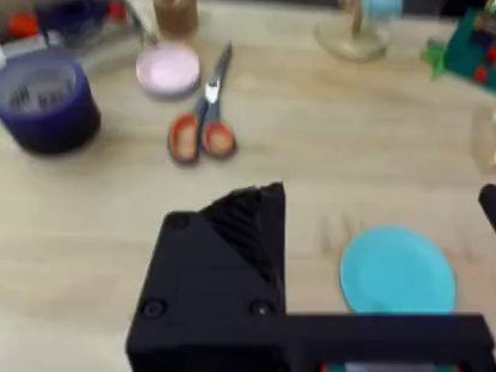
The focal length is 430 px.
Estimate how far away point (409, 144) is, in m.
0.535
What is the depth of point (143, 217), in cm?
45.3
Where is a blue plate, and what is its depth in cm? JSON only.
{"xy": [396, 274], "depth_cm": 43.5}
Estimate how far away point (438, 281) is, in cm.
43.2
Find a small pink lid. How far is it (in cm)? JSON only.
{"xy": [167, 67], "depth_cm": 56.4}
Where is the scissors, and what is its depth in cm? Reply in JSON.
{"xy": [199, 132], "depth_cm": 50.7}
